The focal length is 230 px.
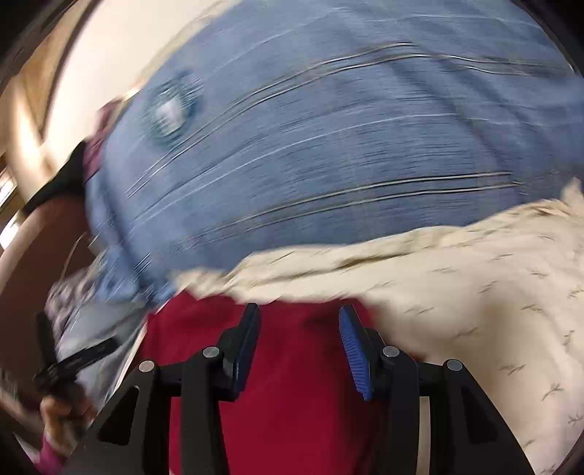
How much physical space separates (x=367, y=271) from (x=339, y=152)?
139 mm

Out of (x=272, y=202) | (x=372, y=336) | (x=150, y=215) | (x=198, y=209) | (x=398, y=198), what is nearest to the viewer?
(x=372, y=336)

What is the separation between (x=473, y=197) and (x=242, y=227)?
317 millimetres

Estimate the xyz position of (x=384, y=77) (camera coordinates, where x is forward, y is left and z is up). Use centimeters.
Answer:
(17.3, -9.6, 18.1)

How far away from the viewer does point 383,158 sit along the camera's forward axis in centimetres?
22.0

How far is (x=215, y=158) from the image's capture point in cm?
30.4

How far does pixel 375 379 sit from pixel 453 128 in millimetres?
241

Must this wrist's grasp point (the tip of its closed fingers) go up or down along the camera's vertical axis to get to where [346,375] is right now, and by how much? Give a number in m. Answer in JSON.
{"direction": "down", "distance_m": 0.065}

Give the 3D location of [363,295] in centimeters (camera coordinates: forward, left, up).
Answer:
(22.3, -7.2, -4.9)

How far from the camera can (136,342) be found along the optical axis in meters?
0.39

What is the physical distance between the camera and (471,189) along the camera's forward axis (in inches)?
7.44

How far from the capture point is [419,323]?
0.541 feet

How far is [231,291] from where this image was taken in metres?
0.33

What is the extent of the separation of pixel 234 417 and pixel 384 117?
0.34 m

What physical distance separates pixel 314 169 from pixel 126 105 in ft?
1.57

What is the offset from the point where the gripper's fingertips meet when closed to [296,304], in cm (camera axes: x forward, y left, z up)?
(12.1, -0.1, -2.7)

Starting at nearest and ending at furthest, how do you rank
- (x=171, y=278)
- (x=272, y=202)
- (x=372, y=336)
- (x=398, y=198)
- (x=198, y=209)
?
1. (x=372, y=336)
2. (x=398, y=198)
3. (x=272, y=202)
4. (x=198, y=209)
5. (x=171, y=278)

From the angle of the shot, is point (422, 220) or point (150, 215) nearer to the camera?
point (422, 220)

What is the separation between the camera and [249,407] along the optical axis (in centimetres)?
16.8

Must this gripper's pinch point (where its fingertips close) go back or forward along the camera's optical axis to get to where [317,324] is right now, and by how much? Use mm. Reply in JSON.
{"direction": "forward", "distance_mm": 84}

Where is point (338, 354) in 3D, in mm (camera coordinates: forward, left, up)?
(175, -38, -91)

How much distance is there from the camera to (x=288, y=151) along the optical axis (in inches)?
10.22

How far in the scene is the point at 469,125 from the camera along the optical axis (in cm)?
15.4

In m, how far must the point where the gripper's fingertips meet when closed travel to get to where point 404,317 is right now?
0.11

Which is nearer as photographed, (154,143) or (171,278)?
(154,143)

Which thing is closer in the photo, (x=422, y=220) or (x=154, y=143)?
(x=422, y=220)

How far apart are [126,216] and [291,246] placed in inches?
18.10
